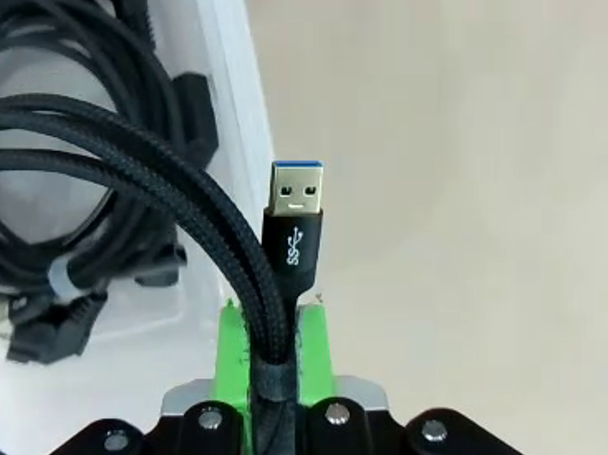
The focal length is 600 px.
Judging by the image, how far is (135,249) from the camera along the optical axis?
251 mm

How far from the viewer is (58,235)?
0.299 metres

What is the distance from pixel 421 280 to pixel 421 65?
127 millimetres

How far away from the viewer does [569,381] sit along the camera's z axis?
40.4 cm

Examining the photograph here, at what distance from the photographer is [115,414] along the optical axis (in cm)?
34.5

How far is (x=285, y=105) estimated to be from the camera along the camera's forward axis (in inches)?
12.41

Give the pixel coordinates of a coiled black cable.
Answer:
(45, 164)

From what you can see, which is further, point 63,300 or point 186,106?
point 63,300

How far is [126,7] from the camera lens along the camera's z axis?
0.251 meters

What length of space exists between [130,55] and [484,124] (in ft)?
0.680

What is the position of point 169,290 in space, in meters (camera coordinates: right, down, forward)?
(-0.072, 0.035, 0.319)

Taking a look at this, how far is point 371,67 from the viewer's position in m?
0.318

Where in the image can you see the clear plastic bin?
[219,32]

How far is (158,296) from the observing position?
0.319 metres

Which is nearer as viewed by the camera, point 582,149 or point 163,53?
point 163,53

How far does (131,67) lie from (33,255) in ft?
0.347

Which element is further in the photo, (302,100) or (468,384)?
(468,384)

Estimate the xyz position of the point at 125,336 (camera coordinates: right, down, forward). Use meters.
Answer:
(-0.099, 0.062, 0.323)

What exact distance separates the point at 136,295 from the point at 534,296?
25.0cm
